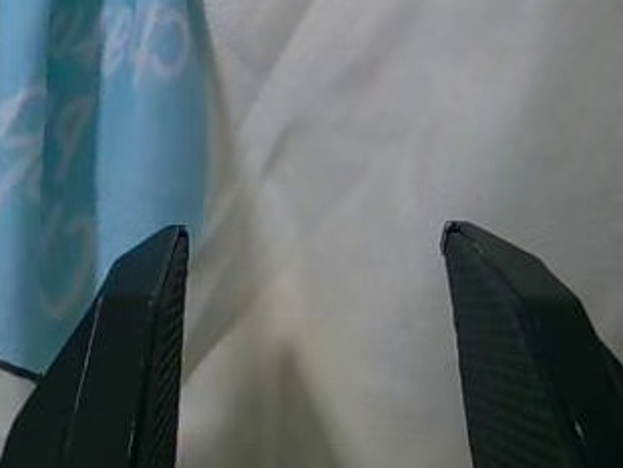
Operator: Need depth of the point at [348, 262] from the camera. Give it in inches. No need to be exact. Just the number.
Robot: 5
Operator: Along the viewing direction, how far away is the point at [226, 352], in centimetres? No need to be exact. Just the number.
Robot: 16
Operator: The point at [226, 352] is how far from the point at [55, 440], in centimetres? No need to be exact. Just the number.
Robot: 8
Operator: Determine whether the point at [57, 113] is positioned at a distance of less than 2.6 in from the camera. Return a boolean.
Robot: false
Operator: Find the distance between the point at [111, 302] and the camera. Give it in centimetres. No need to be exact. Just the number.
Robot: 8
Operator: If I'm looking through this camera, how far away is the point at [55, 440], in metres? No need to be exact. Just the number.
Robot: 0.07
